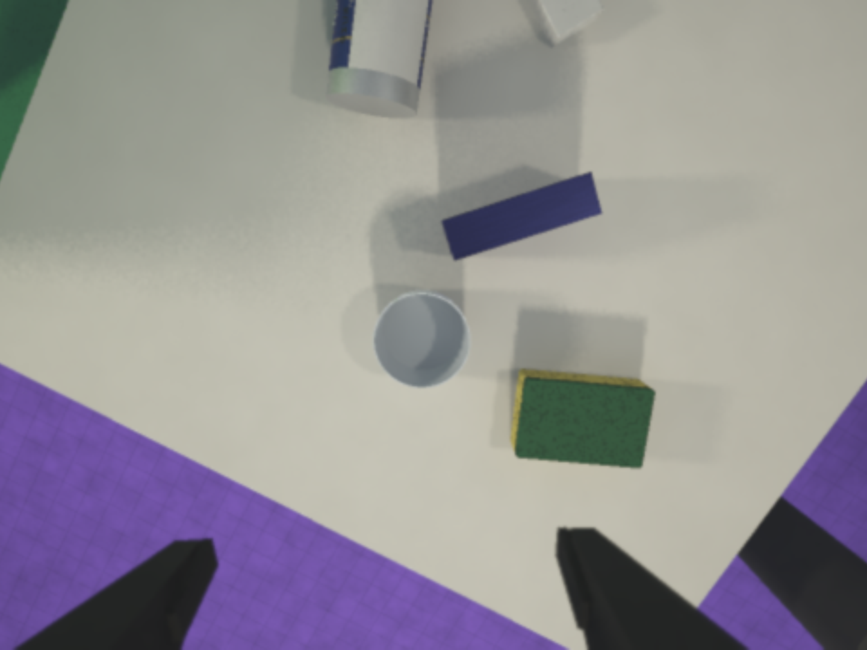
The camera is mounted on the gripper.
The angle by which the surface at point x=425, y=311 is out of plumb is 90°.
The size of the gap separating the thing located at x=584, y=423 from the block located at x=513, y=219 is 0.101 m.
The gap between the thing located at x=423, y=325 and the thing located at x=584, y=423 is 0.048 m.
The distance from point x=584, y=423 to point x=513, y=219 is 0.165 m.
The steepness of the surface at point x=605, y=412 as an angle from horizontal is 0°.
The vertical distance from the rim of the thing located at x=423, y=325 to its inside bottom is 0.038 m.
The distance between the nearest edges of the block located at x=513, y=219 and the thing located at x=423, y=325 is 0.027 m.
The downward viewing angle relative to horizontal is 79°.
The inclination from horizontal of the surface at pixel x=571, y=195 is 0°.
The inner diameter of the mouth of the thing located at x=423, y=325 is 0.068 m.
